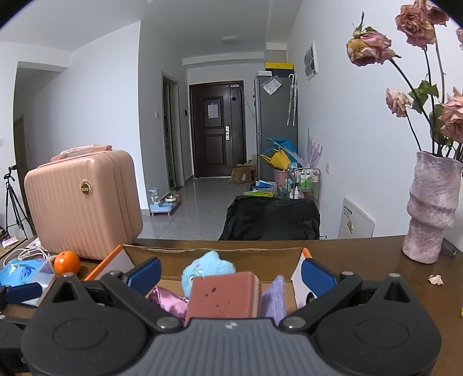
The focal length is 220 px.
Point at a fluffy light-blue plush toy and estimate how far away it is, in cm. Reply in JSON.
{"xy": [209, 264], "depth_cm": 31.8}
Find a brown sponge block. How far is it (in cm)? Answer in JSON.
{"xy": [227, 295], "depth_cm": 19.4}
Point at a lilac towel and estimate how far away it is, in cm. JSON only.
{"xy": [272, 308], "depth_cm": 20.4}
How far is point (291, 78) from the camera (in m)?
2.370
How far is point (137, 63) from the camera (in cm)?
201.2
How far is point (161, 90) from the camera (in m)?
2.834
